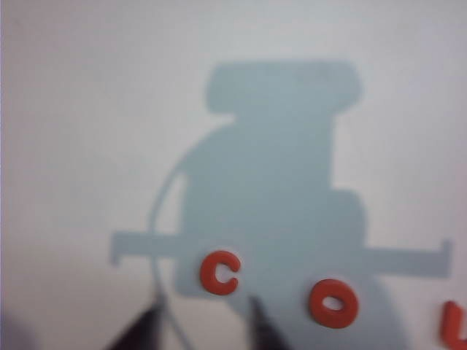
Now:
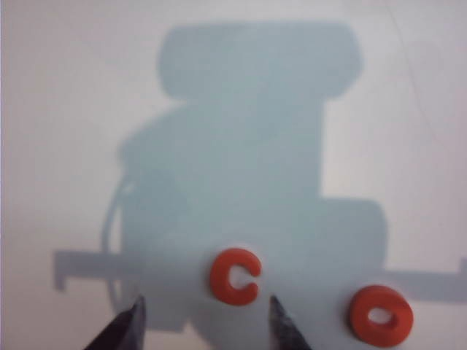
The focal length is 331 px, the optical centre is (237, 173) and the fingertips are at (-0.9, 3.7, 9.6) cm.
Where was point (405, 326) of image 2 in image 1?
[352, 311]
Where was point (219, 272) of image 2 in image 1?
[207, 269]
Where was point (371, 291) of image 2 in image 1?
[325, 284]
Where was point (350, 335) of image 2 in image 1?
[310, 319]
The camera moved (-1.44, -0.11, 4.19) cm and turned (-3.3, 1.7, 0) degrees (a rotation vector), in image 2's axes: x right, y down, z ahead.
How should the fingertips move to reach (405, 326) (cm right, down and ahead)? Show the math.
In image 1: (352, 311)
Lens distortion: small
Corrected for the turn = (352, 311) rotated by (3.3, -1.7, 0) degrees = (339, 288)
Disparity in x = 339 - 405 = -66 px
Pixels from centre = 339 - 237 = 102 px
Depth = (focal length * move right - pixels from centre * move ahead) / disparity = (331 * (-1.44) - 102 * 4.19) / (-66) = (-476.64 - 427.38) / (-66) = -904.02 / (-66) = 13.7 cm
Right of the camera = (x - centre x) * depth / focal length = (405 - 237) * 13.7 / 331 = 7.0 cm
Down from the camera = (y - centre y) * depth / focal length = (326 - 173) * 13.7 / 331 = 6.3 cm
Offset = (right, down, depth) - fingertips = (7.0, 6.3, 13.7) - (-0.9, 3.7, 9.6) = (7.9, 2.6, 4.1) cm
Would closing now pinch that exact spot? no
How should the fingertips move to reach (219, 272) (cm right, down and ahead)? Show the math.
In image 1: (207, 269)
Lens distortion: small
Corrected for the turn = (207, 269) rotated by (3.3, -1.7, 0) degrees = (198, 249)
Disparity in y = 249 - 272 = -23 px
Pixels from centre = 249 - 173 = 76 px
Depth = (focal length * move down - pixels from centre * move ahead) / disparity = (331 * (-0.11) - 76 * 4.19) / (-23) = (-36.41 - 318.44) / (-23) = -354.85 / (-23) = 15.4 cm
Right of the camera = (x - centre x) * depth / focal length = (219 - 237) * 15.4 / 331 = -0.8 cm
Down from the camera = (y - centre y) * depth / focal length = (272 - 173) * 15.4 / 331 = 4.6 cm
Offset = (right, down, depth) - fingertips = (-0.8, 4.6, 15.4) - (-0.9, 3.7, 9.6) = (0.1, 0.9, 5.8) cm
Would closing now pinch that exact spot? no
